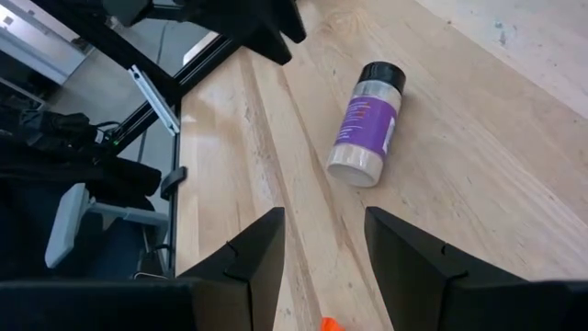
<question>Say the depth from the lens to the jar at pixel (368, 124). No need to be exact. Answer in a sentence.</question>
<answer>The jar at pixel (368, 124) lies at roughly 25 cm from the camera.</answer>
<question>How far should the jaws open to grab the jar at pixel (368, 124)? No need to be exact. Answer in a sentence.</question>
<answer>To grasp the jar at pixel (368, 124), the gripper must open about 4 cm.</answer>
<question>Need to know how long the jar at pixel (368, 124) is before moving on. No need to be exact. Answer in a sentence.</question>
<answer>The estimate for the length of the jar at pixel (368, 124) is 12 cm.</answer>
